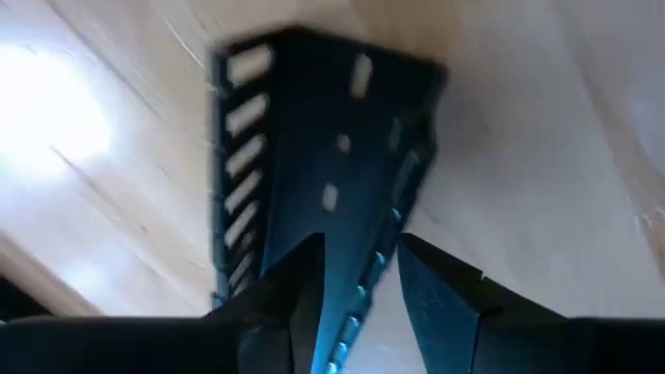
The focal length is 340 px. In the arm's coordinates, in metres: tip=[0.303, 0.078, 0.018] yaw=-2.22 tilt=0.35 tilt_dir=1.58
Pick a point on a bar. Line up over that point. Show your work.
Bar: at (379, 244)
Where the gripper would land: (378, 209)
Gap right in the picture ≈ 0.003 m
Gap up in the picture ≈ -0.017 m
Picture right, in the arm's axes = (cos(yaw), sin(yaw)) = (cos(-2.22), sin(-2.22)) = (-0.605, -0.797)
Picture up, in the arm's axes = (-sin(yaw), cos(yaw)) = (0.797, -0.605)
Move = gap right * picture right + gap up * picture up = 0.003 * (-0.605, -0.797) + (-0.017) * (0.797, -0.605) = (-0.015, 0.008) m
Target = tip + move = (0.303, 0.078) + (-0.015, 0.008) = (0.288, 0.086) m
Distance to move = sqrt((-0.015)^2 + 0.008^2) = 0.017 m
Already lined up (within 0.02 m)? 0.017 < 0.02, so yes
